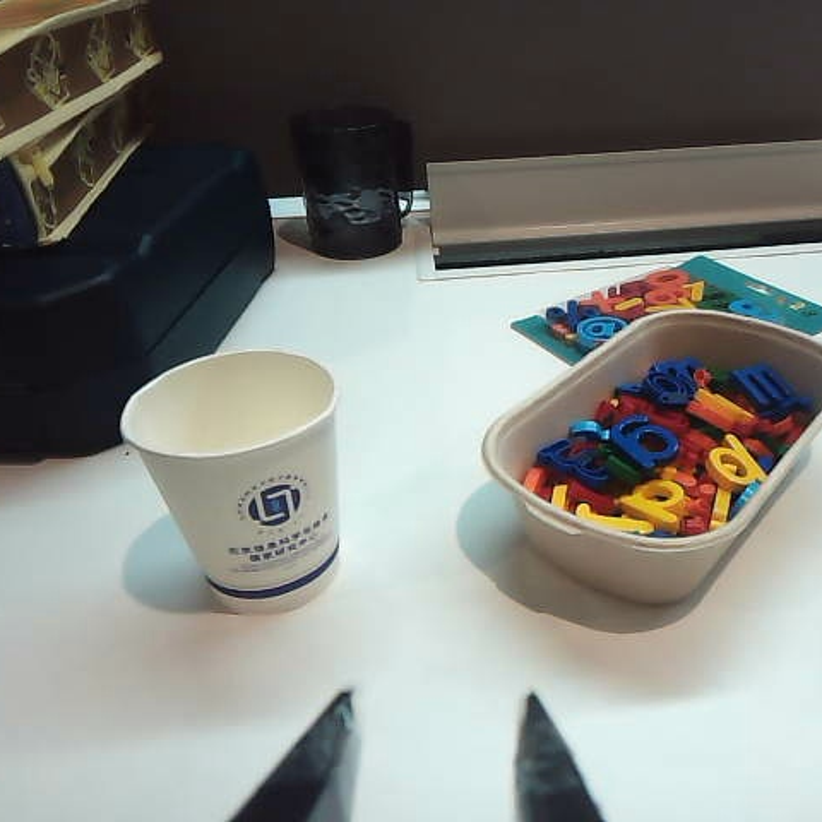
[request] If the robot kept only the left half of the image, would the container at (629, 565) still be visible? Return JSON.
[reply] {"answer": "no"}
[request] Which of the image's two halves, left or right, should you print if you want the container at (629, 565) in the print? Return JSON.
[reply] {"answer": "right"}
[request] Moving straight from the camera at a steady speed, which of the paper cup at (230, 432) or the black mug at (351, 149) would be reached later? Return JSON.
[reply] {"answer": "the black mug"}
